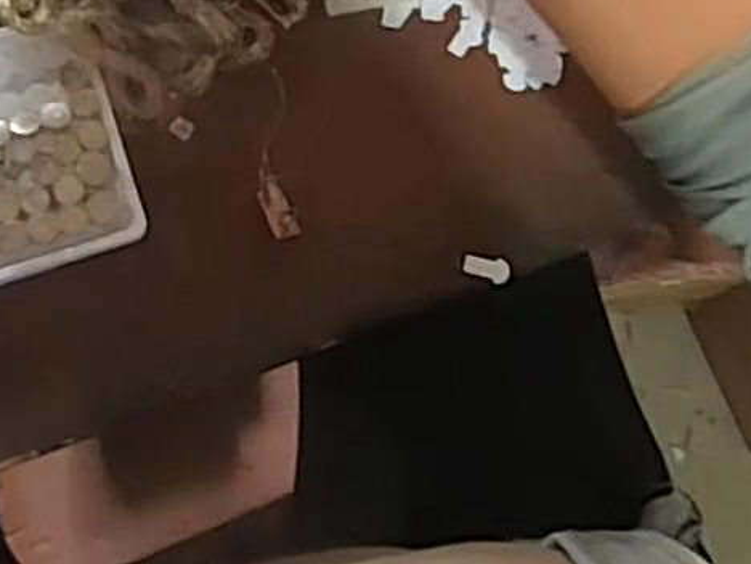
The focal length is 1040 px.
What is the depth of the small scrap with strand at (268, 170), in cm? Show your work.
Edge pixels: (276, 78), (294, 241)
Actual span: about 6.6 cm
Span in the image = sqrt((294 - 276)^2 + (241 - 78)^2) = 164 px
Distance = focal length * actual span / span in the image = 1040 * 6.6 / 164 = 41.9 cm
